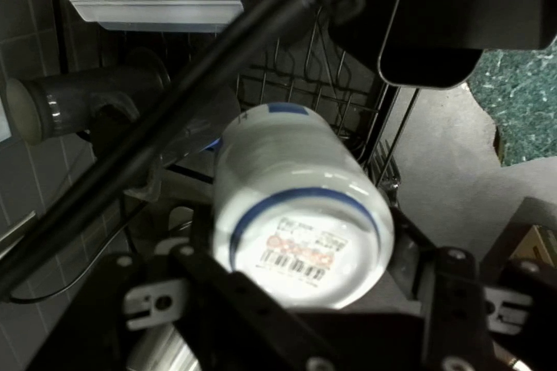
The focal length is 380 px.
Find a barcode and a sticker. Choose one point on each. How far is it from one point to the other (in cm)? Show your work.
Barcode: pixel (272, 258), depth ≈ 14.4 cm
Sticker: pixel (302, 249), depth ≈ 14.2 cm
Offset across the image ≈ 1.2 cm
Depth offset = 14.4 - 14.2 = 0.2 cm
Distance = √(offset across the image² + depth offset²) = √(1.2² + 0.2²) = 1.2 cm
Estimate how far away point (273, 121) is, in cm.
17.3
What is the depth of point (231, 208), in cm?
13.8
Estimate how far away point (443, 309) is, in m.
0.088
